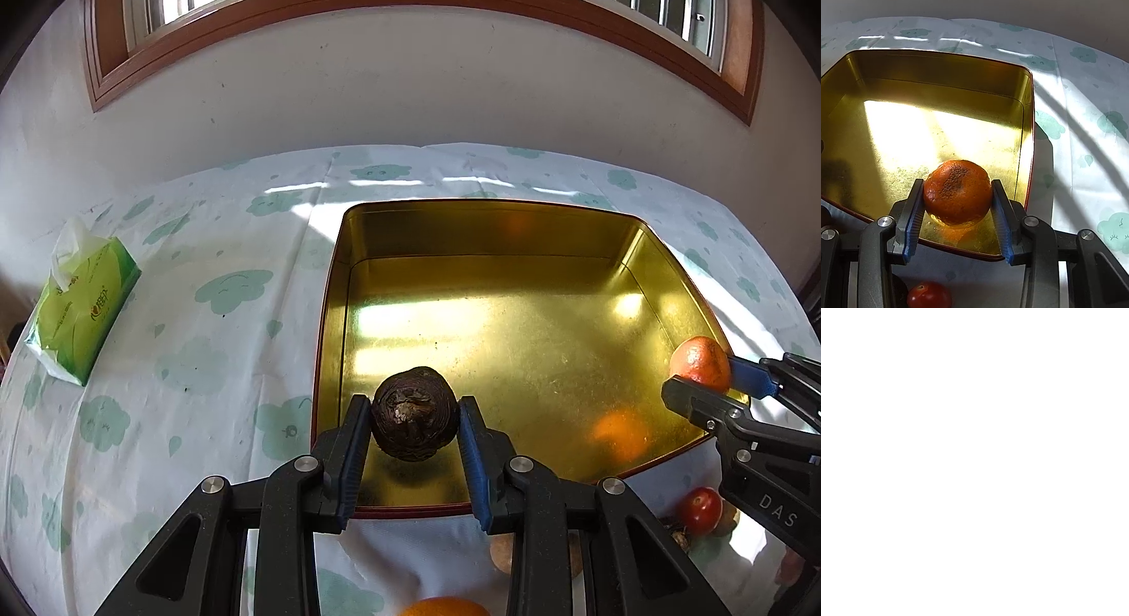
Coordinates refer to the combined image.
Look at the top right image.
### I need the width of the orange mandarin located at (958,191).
3.7 centimeters

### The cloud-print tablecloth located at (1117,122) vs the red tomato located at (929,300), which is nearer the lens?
The red tomato

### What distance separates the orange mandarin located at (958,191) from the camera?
9.7 centimeters

